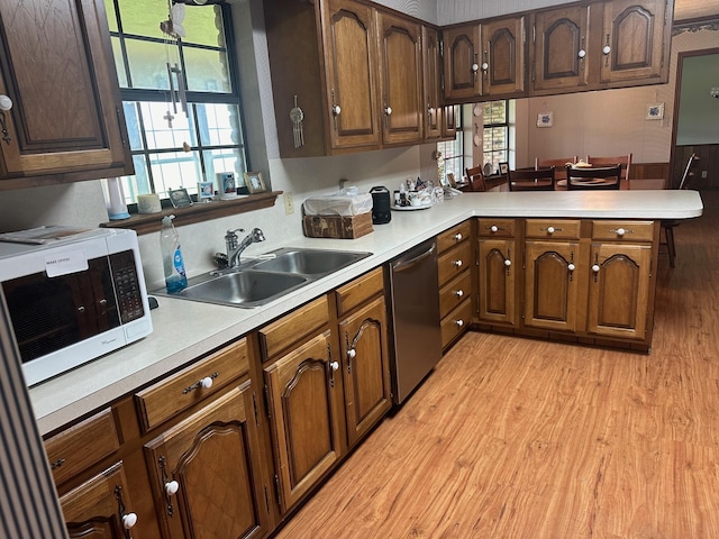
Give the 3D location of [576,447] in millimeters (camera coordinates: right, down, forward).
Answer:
(939, 769, 2188)

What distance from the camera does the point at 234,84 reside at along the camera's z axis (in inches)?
96.2

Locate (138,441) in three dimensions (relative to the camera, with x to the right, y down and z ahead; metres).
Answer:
(-0.55, 0.43, 1.25)

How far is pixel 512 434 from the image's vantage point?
2.32m

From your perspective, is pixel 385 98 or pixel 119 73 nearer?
pixel 119 73

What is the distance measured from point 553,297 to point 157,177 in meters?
2.33

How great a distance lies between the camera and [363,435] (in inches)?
88.2

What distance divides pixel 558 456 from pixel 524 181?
8.99ft

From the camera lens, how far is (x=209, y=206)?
2.14m

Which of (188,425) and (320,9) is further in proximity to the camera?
(320,9)

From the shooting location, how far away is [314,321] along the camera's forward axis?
185cm

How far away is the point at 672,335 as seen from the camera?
324 centimetres

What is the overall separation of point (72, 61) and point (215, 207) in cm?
93

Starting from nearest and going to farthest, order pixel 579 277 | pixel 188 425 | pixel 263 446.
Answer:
pixel 188 425
pixel 263 446
pixel 579 277

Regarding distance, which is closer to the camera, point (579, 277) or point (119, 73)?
point (119, 73)

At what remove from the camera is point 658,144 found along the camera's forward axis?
701 cm

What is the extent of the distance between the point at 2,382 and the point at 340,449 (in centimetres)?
184

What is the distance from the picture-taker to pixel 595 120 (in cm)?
737

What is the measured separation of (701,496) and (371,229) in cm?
179

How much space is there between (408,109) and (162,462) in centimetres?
246

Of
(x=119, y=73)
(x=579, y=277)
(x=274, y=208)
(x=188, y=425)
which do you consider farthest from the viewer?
(x=579, y=277)

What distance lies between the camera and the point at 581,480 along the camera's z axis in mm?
1986

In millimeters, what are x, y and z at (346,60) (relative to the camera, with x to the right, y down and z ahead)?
(-63, -1029, 2488)
